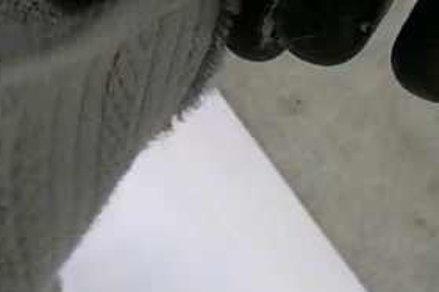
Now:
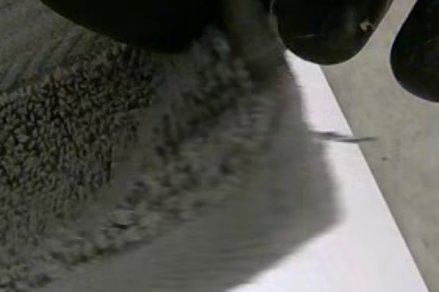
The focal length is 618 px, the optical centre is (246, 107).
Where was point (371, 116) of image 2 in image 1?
[337, 218]
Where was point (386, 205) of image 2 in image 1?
[365, 290]
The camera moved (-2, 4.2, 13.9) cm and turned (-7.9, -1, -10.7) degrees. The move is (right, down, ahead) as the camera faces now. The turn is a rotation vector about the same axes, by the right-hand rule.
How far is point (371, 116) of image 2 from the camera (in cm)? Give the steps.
In image 1: (337, 218)
Lens distortion: small
Corrected for the turn = (337, 218) rotated by (7.9, 1, 10.7) degrees = (332, 148)
Disparity in x = 332 - 371 = -39 px
Pixels from centre = 332 - 246 = 86 px
Depth = (focal length * move right - pixels from centre * move ahead) / disparity = (618 * (-2) - 86 * 13.9) / (-39) = (-1236 - 1195.4) / (-39) = -2431.4 / (-39) = 62.3 cm
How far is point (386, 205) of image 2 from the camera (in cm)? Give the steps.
In image 1: (365, 290)
Lens distortion: small
Corrected for the turn = (365, 290) rotated by (7.9, 1, 10.7) degrees = (345, 220)
Disparity in x = 345 - 386 = -41 px
Pixels from centre = 345 - 246 = 99 px
Depth = (focal length * move right - pixels from centre * move ahead) / disparity = (618 * (-2) - 99 * 13.9) / (-41) = (-1236 - 1376.1) / (-41) = -2612.1 / (-41) = 63.7 cm
